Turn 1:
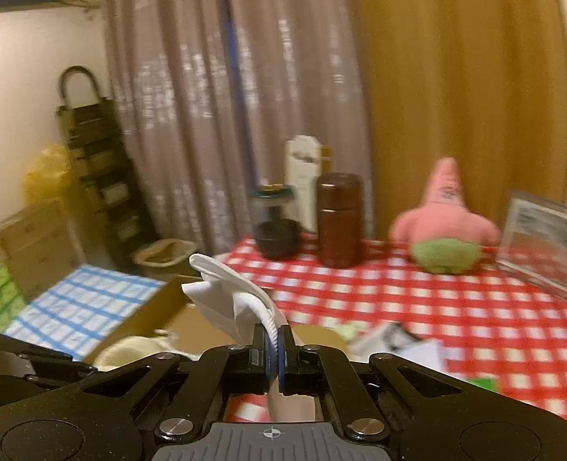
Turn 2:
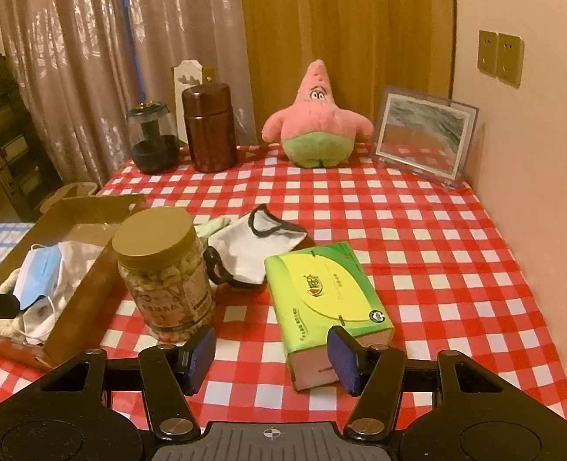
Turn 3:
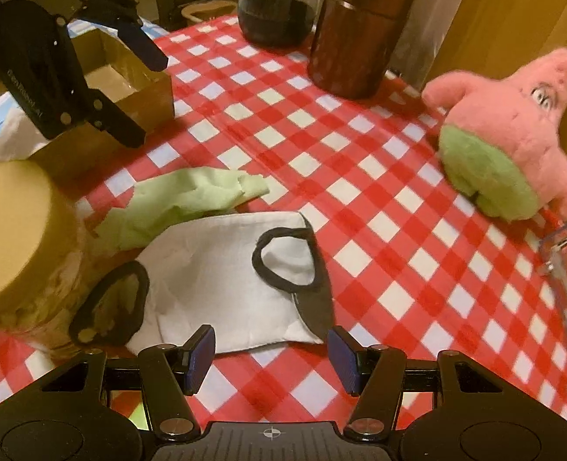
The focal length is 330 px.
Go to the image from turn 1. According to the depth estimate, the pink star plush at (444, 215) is 61 cm from the camera.
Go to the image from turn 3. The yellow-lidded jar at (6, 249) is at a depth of 12 cm.
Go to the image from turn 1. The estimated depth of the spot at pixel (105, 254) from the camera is 204 cm.
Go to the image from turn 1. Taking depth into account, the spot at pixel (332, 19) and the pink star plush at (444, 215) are 127 cm apart.
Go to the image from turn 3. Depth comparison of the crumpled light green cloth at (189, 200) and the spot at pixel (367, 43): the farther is the spot at pixel (367, 43).
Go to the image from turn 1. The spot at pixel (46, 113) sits 165 cm from the camera.
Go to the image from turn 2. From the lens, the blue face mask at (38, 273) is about 38 cm away.
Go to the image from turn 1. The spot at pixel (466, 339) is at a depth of 46 cm.
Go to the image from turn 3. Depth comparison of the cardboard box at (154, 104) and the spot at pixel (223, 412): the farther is the cardboard box at (154, 104).
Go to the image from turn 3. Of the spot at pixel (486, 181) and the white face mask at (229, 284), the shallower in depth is the white face mask at (229, 284).
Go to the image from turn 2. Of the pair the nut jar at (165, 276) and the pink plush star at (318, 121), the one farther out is the pink plush star.
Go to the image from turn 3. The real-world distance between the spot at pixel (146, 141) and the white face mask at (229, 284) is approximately 20 cm.
